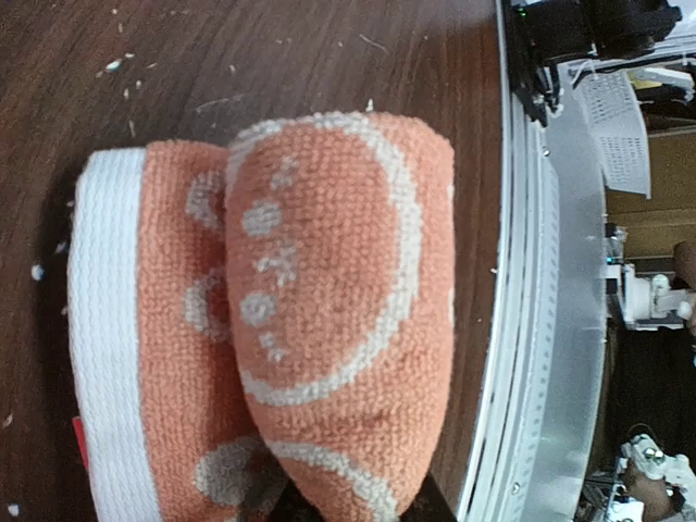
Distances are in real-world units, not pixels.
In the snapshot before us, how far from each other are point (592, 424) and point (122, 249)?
71.2 centimetres

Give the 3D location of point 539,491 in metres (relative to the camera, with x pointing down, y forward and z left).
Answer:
(0.217, 0.288, -0.181)

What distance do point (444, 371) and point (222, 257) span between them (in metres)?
0.044

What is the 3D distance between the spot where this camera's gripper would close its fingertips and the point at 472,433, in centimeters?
11.2

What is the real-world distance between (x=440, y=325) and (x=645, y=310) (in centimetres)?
96.0

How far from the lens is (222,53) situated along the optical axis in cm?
8.7

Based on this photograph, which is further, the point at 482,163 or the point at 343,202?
the point at 482,163

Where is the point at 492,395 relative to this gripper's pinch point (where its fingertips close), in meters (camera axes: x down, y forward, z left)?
(0.019, 0.104, -0.078)

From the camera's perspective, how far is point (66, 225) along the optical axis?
0.200 feet

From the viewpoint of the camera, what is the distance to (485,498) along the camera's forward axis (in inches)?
7.71

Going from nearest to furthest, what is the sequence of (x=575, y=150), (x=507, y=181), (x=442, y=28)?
(x=442, y=28) < (x=507, y=181) < (x=575, y=150)

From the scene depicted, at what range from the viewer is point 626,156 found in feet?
1.839

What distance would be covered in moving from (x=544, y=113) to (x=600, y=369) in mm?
504

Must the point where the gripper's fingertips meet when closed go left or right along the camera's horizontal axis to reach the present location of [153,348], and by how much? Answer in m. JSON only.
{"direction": "left", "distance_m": 0.035}

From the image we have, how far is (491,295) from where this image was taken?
0.195 meters

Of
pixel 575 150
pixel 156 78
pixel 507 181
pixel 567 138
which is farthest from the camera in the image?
pixel 575 150

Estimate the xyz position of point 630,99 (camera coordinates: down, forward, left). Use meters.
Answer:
(-0.303, 0.470, -0.479)

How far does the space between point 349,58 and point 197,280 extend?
0.108m

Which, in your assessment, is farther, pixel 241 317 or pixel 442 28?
pixel 442 28

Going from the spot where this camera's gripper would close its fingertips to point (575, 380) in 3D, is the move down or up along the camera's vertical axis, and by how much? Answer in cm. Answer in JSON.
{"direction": "down", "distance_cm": 7.8}

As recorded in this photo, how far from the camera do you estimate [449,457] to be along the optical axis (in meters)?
0.163

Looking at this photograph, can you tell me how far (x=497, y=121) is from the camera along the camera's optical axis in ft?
0.723

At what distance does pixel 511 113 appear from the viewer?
0.242m

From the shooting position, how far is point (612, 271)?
0.609 metres

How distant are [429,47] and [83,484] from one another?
22.2 cm

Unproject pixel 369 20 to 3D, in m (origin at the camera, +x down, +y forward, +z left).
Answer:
(-0.109, 0.133, -0.005)

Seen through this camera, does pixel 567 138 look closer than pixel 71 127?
No
